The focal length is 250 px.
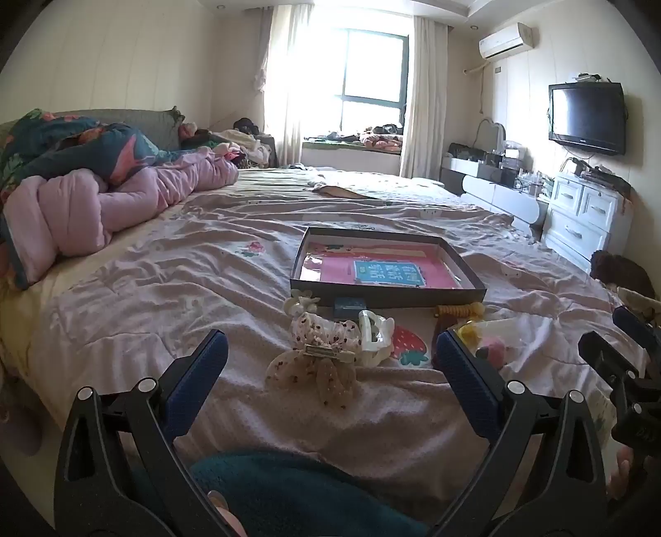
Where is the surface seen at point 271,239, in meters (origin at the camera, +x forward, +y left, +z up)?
(0.540, 0.127, 0.051)

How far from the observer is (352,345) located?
0.239 meters

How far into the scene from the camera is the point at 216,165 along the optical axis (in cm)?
115.6

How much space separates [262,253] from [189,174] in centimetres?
76.2

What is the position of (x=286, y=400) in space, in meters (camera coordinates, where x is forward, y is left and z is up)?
(0.205, 0.039, -0.125)

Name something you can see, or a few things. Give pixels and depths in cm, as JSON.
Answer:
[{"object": "cream dotted fabric bow clip", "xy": [319, 359], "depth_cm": 22.2}, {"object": "rumpled pink bedspread", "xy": [165, 289], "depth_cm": 33.0}]

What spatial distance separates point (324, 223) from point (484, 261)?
412 mm

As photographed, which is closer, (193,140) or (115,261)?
(115,261)

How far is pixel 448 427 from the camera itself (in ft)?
0.585

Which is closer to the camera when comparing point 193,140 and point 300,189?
point 300,189

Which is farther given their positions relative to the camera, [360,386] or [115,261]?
[115,261]

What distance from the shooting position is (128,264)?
393 millimetres

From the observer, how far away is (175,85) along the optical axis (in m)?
1.732

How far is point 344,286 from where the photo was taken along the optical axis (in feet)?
1.102

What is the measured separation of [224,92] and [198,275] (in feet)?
10.373

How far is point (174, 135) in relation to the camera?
172.1 centimetres

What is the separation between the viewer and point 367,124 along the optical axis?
3.048 meters

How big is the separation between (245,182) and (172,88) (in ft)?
5.581
